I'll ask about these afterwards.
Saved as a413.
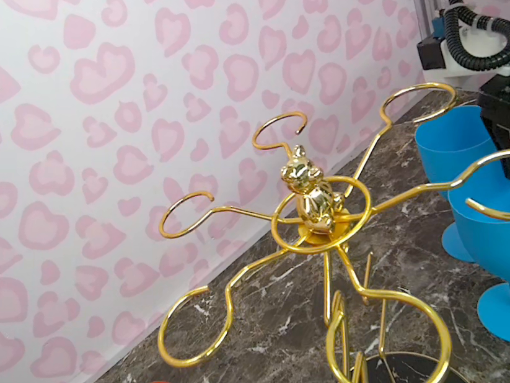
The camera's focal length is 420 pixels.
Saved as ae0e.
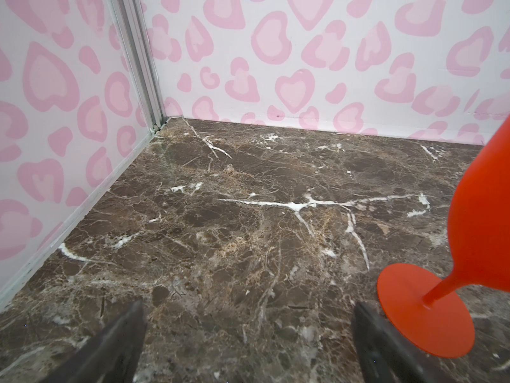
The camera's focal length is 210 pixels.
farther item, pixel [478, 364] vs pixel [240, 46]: pixel [240, 46]
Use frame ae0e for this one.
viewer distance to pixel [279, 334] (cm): 18
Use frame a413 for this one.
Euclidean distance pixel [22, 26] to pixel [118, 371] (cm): 51
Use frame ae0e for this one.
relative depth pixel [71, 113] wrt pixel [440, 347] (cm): 12
